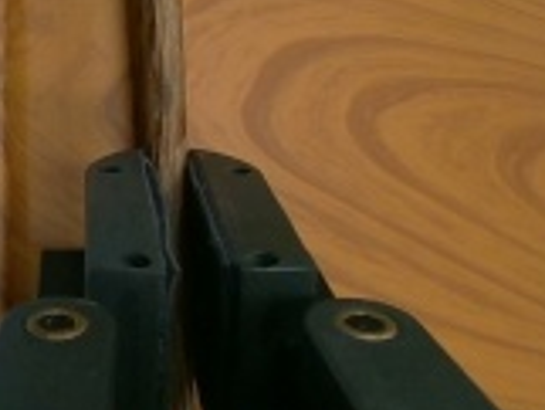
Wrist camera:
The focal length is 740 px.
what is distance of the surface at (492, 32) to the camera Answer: Approx. 20.0 centimeters
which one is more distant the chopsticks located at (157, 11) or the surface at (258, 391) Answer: The chopsticks located at (157, 11)
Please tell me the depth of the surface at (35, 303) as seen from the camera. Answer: Approx. 7.2 centimeters
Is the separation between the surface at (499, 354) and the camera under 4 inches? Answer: No
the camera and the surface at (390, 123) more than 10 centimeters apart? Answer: Yes
